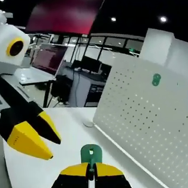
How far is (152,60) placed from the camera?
240.7 cm

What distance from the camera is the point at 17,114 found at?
0.326 feet

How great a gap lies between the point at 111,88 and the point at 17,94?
16.61 inches

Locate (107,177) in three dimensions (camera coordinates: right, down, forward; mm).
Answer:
(11, 62, 69)

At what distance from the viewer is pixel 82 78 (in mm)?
2396

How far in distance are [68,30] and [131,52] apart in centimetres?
343.8

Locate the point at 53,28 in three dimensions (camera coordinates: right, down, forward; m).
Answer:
(-0.251, -0.430, 0.624)

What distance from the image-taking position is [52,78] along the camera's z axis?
720 millimetres

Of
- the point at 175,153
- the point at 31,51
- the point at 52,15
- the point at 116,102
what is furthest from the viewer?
the point at 31,51

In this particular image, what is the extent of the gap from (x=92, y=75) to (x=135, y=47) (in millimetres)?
1997

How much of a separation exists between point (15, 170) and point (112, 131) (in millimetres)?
409

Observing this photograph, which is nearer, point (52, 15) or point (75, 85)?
point (52, 15)

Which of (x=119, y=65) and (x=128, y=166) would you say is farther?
(x=119, y=65)

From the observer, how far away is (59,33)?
2.109 ft

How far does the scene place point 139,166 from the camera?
1.168ft

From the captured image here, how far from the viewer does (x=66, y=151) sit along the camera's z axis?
342 millimetres

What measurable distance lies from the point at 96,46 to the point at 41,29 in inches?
179.40

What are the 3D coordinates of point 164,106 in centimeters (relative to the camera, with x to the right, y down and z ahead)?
(23.5, 3.5, 33.3)

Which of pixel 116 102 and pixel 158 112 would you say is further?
pixel 116 102

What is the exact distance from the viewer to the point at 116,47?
4.071 metres

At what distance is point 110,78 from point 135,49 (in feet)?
11.627

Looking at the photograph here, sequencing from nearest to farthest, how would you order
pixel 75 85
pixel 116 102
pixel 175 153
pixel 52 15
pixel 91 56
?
pixel 175 153 < pixel 116 102 < pixel 52 15 < pixel 75 85 < pixel 91 56

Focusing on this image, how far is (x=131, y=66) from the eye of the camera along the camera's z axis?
443 mm
